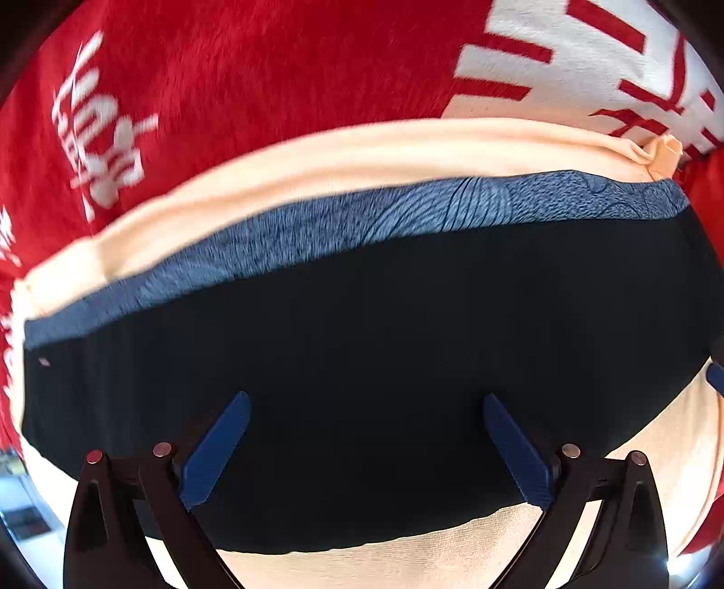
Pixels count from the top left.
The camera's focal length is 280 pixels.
The distance from the camera to point column 552, row 214 exceeds that to point column 420, row 475 by 36 millimetres.
As the crow flies, point column 294, row 414 to point column 332, row 147 is 139 millimetres.
Between point column 463, row 364 and point column 268, row 195, the distance is 140 millimetres.
From the lens, point column 366, row 359 is about 121 millimetres away.
Point column 366, row 359 and point column 420, row 475 sit about 56 millimetres from each other.
From the camera's viewpoint, the farther of point column 294, row 414 and point column 332, row 147 is point column 332, row 147.
